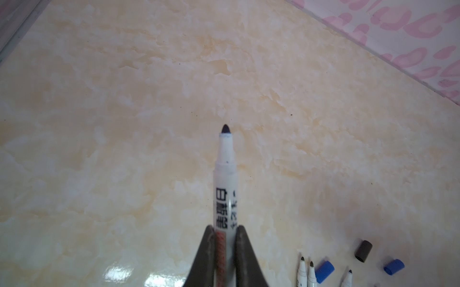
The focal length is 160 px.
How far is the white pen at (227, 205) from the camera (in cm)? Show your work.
True size ≈ 1.2 cm
Edge pixels: (213, 205), (236, 205)
Size in the image = 236 - 213 = 23 px
Depth = focal length * true size / size in the image = 160 * 1.2 / 23 = 8.3 cm
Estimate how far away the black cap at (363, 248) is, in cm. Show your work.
True size ≈ 3.7 cm
Edge pixels: (358, 260), (367, 241)
Size in the image = sqrt((367 - 358)^2 + (260 - 241)^2) = 21 px
Depth = focal length * true size / size in the image = 160 * 3.7 / 21 = 28.2 cm
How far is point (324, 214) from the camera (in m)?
0.289
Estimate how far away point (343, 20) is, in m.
0.397
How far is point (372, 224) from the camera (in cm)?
31.1
